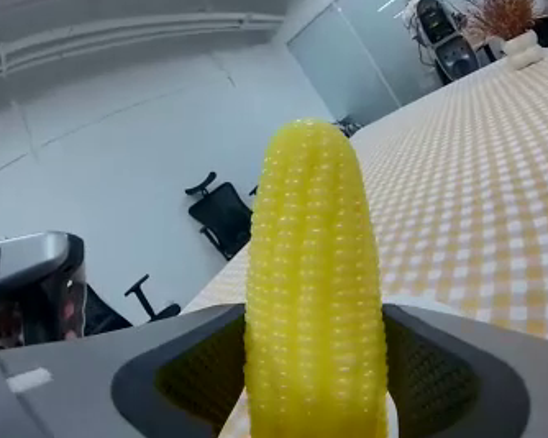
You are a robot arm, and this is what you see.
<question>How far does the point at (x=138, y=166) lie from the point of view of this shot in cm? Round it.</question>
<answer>221</answer>
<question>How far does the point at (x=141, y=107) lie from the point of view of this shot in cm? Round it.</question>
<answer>231</answer>
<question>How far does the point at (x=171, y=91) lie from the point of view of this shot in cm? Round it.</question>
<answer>252</answer>
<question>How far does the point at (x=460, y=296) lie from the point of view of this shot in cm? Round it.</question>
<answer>15</answer>
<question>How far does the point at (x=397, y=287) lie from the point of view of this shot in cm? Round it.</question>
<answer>20</answer>
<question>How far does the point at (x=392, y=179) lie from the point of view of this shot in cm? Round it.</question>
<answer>38</answer>
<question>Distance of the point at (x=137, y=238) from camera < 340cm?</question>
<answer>Yes.</answer>
